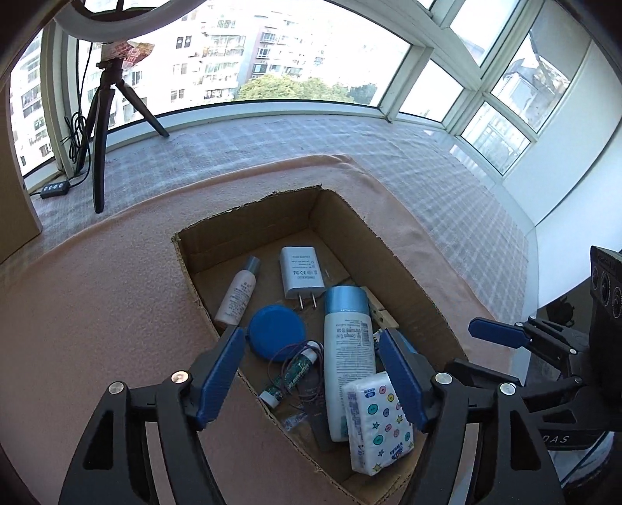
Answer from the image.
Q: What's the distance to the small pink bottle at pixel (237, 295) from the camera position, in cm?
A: Depth: 19.2 centimeters.
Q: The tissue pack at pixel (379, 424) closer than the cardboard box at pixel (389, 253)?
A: Yes.
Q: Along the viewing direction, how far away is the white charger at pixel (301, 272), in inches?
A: Approximately 8.6 inches.
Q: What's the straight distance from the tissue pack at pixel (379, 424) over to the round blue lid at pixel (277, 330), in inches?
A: approx 4.4 inches
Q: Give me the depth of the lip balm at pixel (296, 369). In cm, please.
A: Roughly 18.1 centimeters.
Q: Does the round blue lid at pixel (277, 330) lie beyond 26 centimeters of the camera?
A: No.
